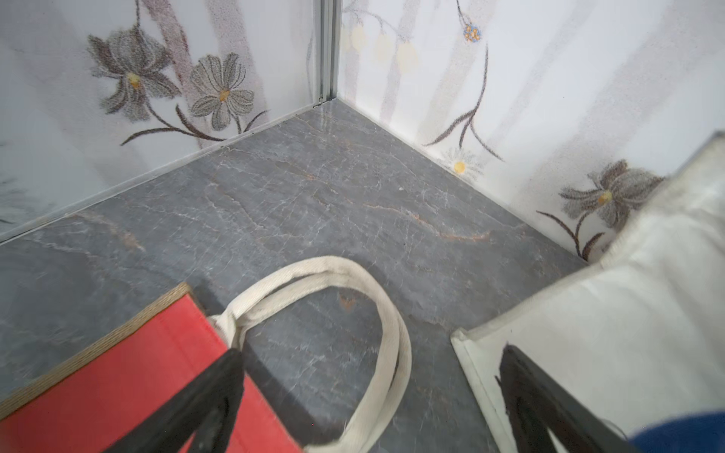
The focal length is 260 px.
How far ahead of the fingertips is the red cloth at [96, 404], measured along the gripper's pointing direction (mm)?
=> The approach depth from the fingertips to the red cloth is about 42mm.
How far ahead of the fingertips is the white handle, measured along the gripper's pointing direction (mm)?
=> The approach depth from the fingertips to the white handle is about 156mm.
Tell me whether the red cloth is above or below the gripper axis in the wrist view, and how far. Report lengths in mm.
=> Measured in the wrist cam image, the red cloth's vertical distance from the end effector's aim line is 100mm down.
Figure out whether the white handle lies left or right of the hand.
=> The lateral correction needed for the white handle is to the left.
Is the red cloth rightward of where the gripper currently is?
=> nope
